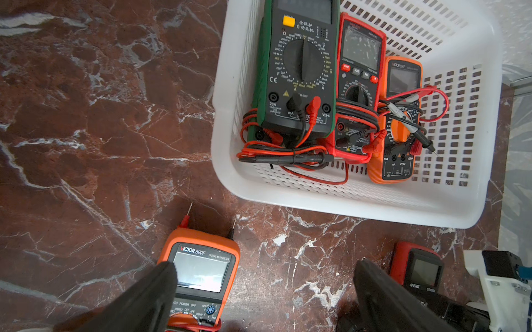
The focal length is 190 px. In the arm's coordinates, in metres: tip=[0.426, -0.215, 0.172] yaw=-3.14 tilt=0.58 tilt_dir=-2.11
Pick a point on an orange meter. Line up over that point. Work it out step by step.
Orange meter: at (204, 255)
Going straight down, the gripper lands at: (226, 208)
Error right in the picture ≈ -0.028 m
Error up in the picture ≈ -0.037 m
Picture right, in the arm's axes = (cos(yaw), sin(yaw)) = (cos(-3.14), sin(-3.14)) = (-1.000, -0.002)
Picture up, in the arm's axes = (-sin(yaw), cos(yaw)) = (0.002, -1.000)
Move = error right × picture right + error up × picture up = -0.028 × (-1.000, -0.002) + (-0.037) × (0.002, -1.000) = (0.028, 0.037) m
Target = tip + move = (0.426, -0.215) + (0.028, 0.037) = (0.454, -0.178) m
Length of the move = √(0.028² + 0.037²) = 0.046 m
Lined up before moving (within 0.02 m)? 0.046 ≥ 0.02, so no
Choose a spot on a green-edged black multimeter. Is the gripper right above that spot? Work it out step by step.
Green-edged black multimeter: at (298, 40)
Going straight down, the gripper lands at: (226, 208)
Error right in the picture ≈ 0.064 m
Error up in the picture ≈ 0.175 m
Picture right, in the arm's axes = (cos(yaw), sin(yaw)) = (cos(-3.14), sin(-3.14)) = (-1.000, -0.002)
Picture up, in the arm's axes = (-sin(yaw), cos(yaw)) = (0.002, -1.000)
Move = error right × picture right + error up × picture up = 0.064 × (-1.000, -0.002) + 0.175 × (0.002, -1.000) = (-0.064, -0.175) m
Target = tip + move = (0.426, -0.215) + (-0.064, -0.175) = (0.362, -0.390) m
Length of the move = √((-0.064)² + (-0.175)²) = 0.186 m
Lined up (within 0.02 m)? 0.186 ≥ 0.02, so no
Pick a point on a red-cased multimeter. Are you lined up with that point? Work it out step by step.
Red-cased multimeter: at (416, 270)
Going straight down, the gripper lands at: (226, 208)
Error right in the picture ≈ 0.311 m
Error up in the picture ≈ -0.111 m
Picture right, in the arm's axes = (cos(yaw), sin(yaw)) = (cos(-3.14), sin(-3.14)) = (-1.000, -0.002)
Picture up, in the arm's axes = (-sin(yaw), cos(yaw)) = (0.002, -1.000)
Move = error right × picture right + error up × picture up = 0.311 × (-1.000, -0.002) + (-0.111) × (0.002, -1.000) = (-0.311, 0.110) m
Target = tip + move = (0.426, -0.215) + (-0.311, 0.110) = (0.115, -0.105) m
Length of the move = √((-0.311)² + 0.110²) = 0.330 m
Lined up (within 0.02 m)? 0.330 ≥ 0.02, so no
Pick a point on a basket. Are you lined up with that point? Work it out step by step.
Basket: at (444, 32)
Going straight down, the gripper lands at: (226, 208)
Error right in the picture ≈ 0.287 m
Error up in the picture ≈ 0.226 m
Picture right, in the arm's axes = (cos(yaw), sin(yaw)) = (cos(-3.14), sin(-3.14)) = (-1.000, -0.002)
Picture up, in the arm's axes = (-sin(yaw), cos(yaw)) = (0.002, -1.000)
Move = error right × picture right + error up × picture up = 0.287 × (-1.000, -0.002) + 0.226 × (0.002, -1.000) = (-0.287, -0.227) m
Target = tip + move = (0.426, -0.215) + (-0.287, -0.227) = (0.139, -0.442) m
Length of the move = √((-0.287)² + (-0.227)²) = 0.366 m
Lined up (within 0.02 m)? 0.366 ≥ 0.02, so no
